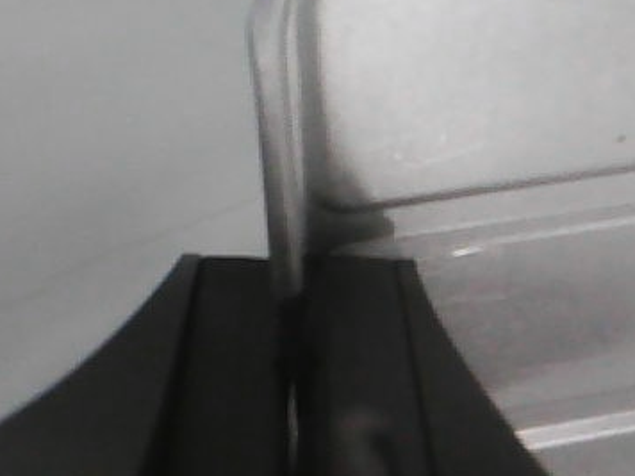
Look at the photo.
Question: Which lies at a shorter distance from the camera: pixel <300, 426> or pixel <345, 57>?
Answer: pixel <300, 426>

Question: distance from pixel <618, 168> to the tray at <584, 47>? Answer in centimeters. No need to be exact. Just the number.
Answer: 2

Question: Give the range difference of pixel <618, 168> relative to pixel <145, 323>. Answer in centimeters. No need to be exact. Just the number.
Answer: 3

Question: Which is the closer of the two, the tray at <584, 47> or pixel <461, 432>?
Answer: pixel <461, 432>

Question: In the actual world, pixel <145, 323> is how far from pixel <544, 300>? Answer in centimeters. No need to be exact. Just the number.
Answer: 7

